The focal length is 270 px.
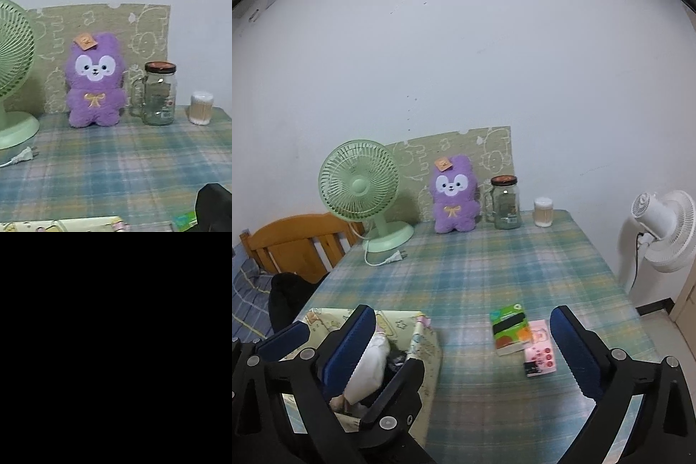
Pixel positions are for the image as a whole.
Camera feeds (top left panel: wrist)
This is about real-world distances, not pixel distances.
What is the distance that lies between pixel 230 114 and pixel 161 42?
0.308 metres

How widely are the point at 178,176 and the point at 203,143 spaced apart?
137 millimetres

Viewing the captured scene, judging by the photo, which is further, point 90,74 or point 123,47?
point 123,47

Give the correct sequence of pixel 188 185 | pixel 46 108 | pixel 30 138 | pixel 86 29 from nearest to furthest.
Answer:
pixel 188 185
pixel 30 138
pixel 86 29
pixel 46 108

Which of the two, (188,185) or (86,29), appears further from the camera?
(86,29)

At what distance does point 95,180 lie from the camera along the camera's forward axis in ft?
1.433

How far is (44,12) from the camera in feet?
1.999

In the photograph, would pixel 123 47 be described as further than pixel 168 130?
Yes

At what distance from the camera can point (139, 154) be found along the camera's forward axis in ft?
1.670

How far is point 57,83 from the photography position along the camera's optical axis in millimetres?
685

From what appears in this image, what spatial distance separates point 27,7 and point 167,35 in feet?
1.165

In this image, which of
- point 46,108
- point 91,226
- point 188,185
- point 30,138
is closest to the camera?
point 91,226

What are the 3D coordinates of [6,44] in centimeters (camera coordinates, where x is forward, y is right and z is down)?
(45.4, -19.9, -13.9)

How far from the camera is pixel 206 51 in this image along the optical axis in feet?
2.247

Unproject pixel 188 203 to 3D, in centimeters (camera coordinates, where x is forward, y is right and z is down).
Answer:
(37.6, 10.9, 13.0)

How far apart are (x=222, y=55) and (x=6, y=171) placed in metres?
0.612

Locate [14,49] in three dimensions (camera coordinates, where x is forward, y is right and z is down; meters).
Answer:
(0.469, -0.188, -0.132)

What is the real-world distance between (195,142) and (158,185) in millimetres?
175

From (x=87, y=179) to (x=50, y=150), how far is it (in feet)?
0.430

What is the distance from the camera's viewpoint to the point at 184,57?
687 millimetres

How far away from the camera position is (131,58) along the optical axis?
0.679 m

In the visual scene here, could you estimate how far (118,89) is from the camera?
62.2 cm

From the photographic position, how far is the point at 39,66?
0.661 metres
